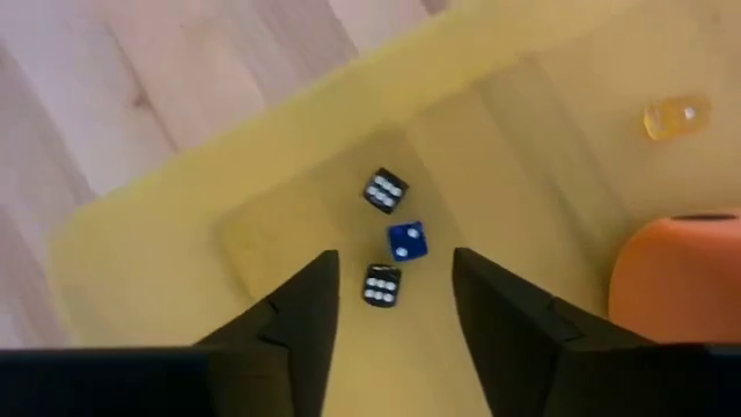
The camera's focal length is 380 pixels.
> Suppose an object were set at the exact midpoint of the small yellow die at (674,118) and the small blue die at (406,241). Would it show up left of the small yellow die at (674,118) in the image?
yes
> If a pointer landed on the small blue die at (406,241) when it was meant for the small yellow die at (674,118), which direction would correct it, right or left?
right
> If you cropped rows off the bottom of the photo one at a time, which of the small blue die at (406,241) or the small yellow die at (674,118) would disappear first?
the small blue die
